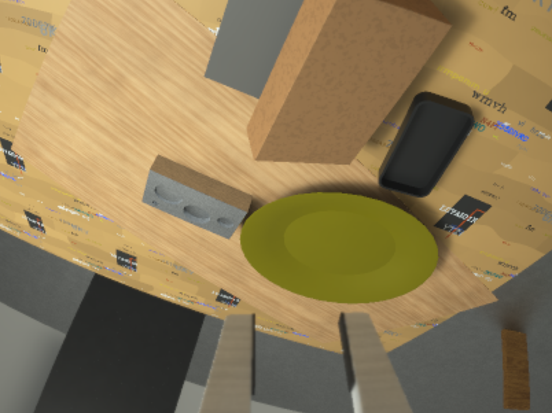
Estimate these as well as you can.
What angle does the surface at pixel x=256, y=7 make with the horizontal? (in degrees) approx. 0°
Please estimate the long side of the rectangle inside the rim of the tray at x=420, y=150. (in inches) approx. 4 inches
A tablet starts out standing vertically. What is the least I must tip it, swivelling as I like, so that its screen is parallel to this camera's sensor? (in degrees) approx. 38°
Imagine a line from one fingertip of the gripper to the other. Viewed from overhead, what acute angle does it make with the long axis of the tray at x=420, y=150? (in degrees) approx. 83°
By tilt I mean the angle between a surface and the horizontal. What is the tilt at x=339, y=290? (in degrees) approx. 22°
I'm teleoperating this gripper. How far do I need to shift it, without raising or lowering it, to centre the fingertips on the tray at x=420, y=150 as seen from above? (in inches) approx. 7 inches
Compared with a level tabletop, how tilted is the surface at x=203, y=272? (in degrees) approx. 1°
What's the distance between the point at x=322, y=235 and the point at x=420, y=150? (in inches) approx. 7 inches
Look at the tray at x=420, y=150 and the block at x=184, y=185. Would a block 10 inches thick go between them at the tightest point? no
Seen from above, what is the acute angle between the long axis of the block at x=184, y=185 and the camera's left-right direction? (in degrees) approx. 23°
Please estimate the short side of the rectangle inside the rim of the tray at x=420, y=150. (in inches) approx. 2 inches
